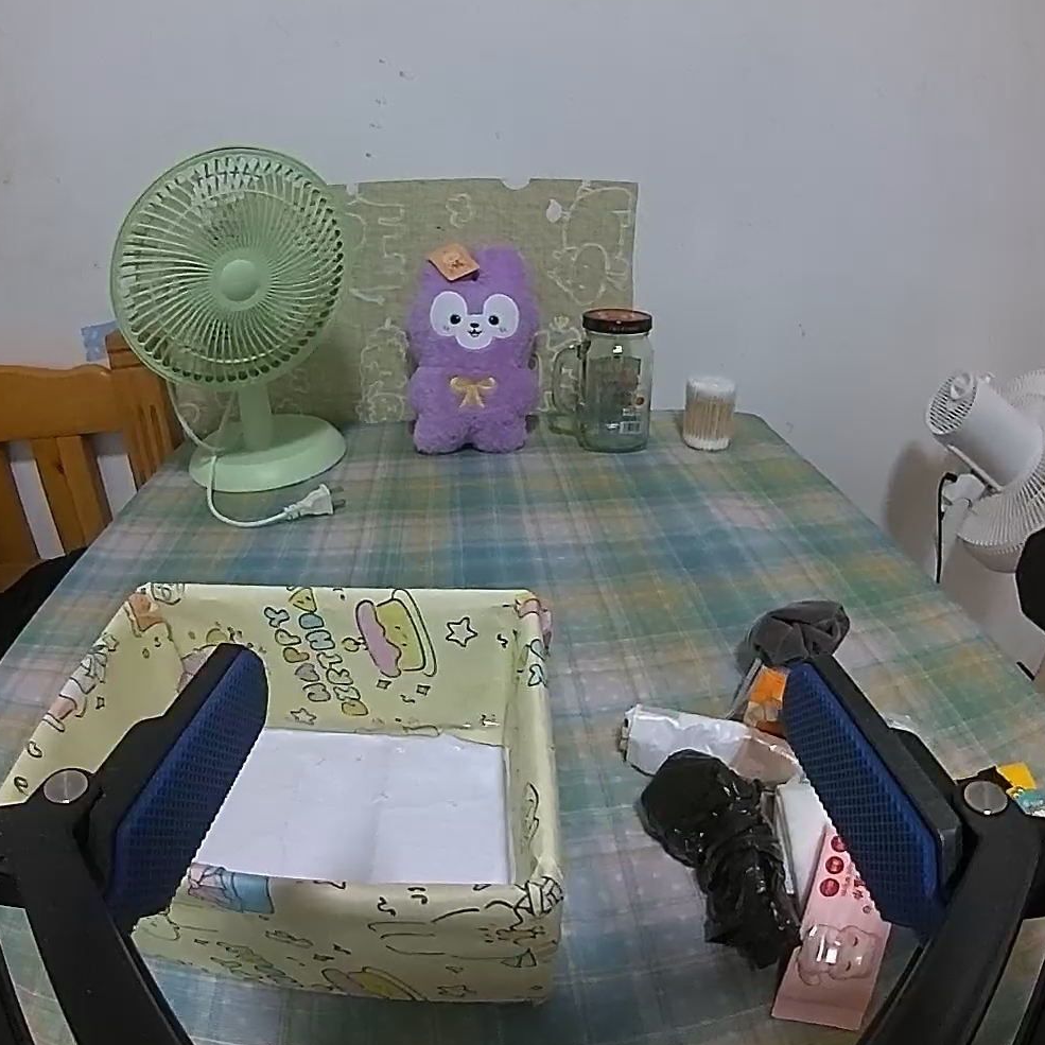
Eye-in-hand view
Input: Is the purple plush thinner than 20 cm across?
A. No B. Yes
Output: B. Yes
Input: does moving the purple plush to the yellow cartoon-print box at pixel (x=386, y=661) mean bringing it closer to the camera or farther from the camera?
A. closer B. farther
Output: A. closer
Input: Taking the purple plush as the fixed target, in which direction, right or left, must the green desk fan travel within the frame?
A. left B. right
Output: B. right
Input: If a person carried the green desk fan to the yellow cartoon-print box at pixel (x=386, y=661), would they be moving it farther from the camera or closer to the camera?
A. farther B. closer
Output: B. closer
